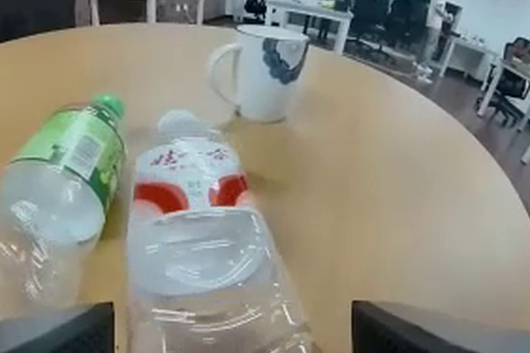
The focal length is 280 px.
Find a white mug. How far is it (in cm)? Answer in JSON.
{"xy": [267, 53], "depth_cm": 25.7}
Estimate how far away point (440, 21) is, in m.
4.13
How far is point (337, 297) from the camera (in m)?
0.15
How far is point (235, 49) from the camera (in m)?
0.27
